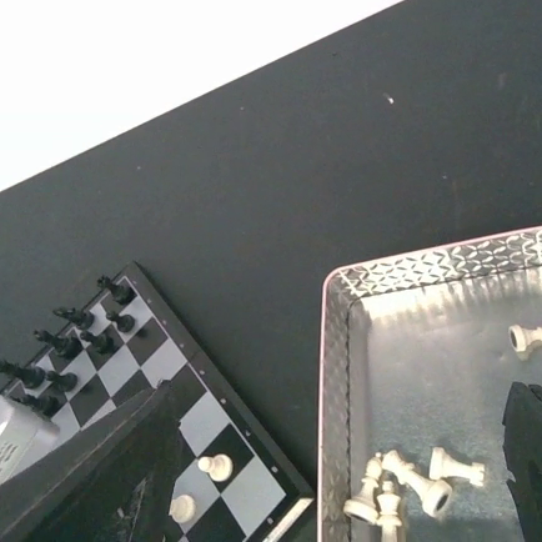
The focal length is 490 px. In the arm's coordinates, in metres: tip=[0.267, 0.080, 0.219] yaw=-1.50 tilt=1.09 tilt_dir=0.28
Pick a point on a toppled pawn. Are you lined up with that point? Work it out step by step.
Toppled pawn: at (30, 376)
Going straight down, the gripper lands at: (482, 514)
Offset right in the picture ≈ -0.354 m
Offset up in the picture ≈ 0.109 m
Picture right, in the arm's axes = (cos(yaw), sin(yaw)) = (cos(-1.50), sin(-1.50)) = (0.071, -0.997)
Picture up, in the arm's axes = (-sin(yaw), cos(yaw)) = (0.997, 0.071)
Move = offset right × picture right + offset up × picture up = -0.354 × (0.071, -0.997) + 0.109 × (0.997, 0.071) = (0.084, 0.361) m
Target = tip + move = (0.267, 0.080) + (0.084, 0.361) = (0.351, 0.441) m
Length of the move = √(0.084² + 0.361²) = 0.371 m
Lined up (within 0.02 m)? 0.371 ≥ 0.02, so no
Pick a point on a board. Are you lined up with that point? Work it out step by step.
Board: at (259, 503)
Going straight down, the gripper lands at: (482, 514)
Offset right in the picture ≈ -0.128 m
Offset up in the picture ≈ 0.008 m
Picture right, in the arm's axes = (cos(yaw), sin(yaw)) = (cos(-1.50), sin(-1.50)) = (0.071, -0.997)
Picture up, in the arm's axes = (-sin(yaw), cos(yaw)) = (0.997, 0.071)
Move = offset right × picture right + offset up × picture up = -0.128 × (0.071, -0.997) + 0.008 × (0.997, 0.071) = (-0.001, 0.128) m
Target = tip + move = (0.267, 0.080) + (-0.001, 0.128) = (0.266, 0.208) m
Length of the move = √((-0.001)² + 0.128²) = 0.128 m
Lined up (within 0.02 m)? 0.128 ≥ 0.02, so no
